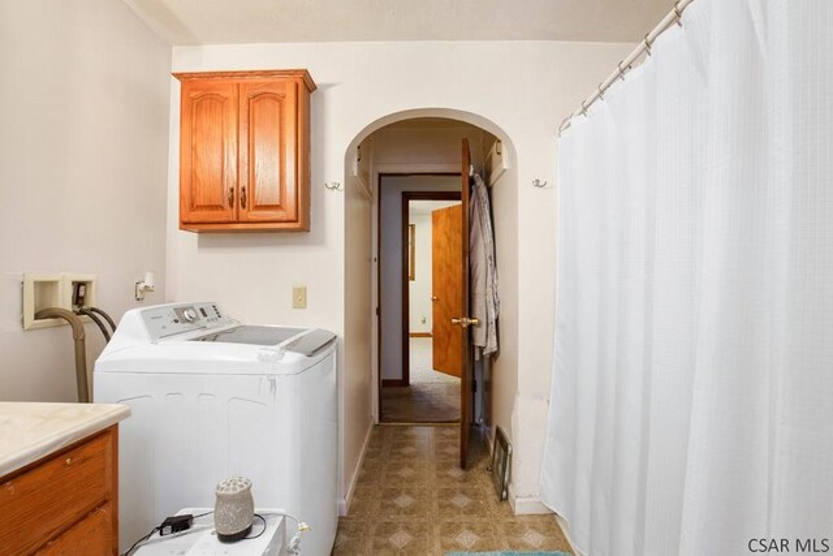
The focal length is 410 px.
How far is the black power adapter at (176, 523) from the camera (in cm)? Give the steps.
Endpoints: (157, 528), (193, 519)
Physical size ~ 10.7 cm
Size in the image = sqrt((193 - 157)**2 + (528 - 519)**2) = 37 px
Depth = focal length * physical size / size in the image = 410 * 10.7 / 37 = 118.6 cm
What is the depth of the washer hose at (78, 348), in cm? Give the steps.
Endpoints: (42, 308), (89, 401)
Physical size ~ 35.7 cm
Size in the image = sqrt((89 - 42)**2 + (401 - 308)**2) = 104 px
Depth = focal length * physical size / size in the image = 410 * 35.7 / 104 = 140.7 cm
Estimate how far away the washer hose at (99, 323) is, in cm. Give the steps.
Endpoints: (76, 310), (109, 341)
Physical size ~ 17.2 cm
Size in the image = sqrt((109 - 76)**2 + (341 - 310)**2) = 45 px
Depth = focal length * physical size / size in the image = 410 * 17.2 / 45 = 156.7 cm
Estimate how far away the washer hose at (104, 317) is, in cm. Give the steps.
Endpoints: (86, 308), (116, 329)
Physical size ~ 13.9 cm
Size in the image = sqrt((116 - 86)**2 + (329 - 308)**2) = 37 px
Depth = focal length * physical size / size in the image = 410 * 13.9 / 37 = 154.0 cm
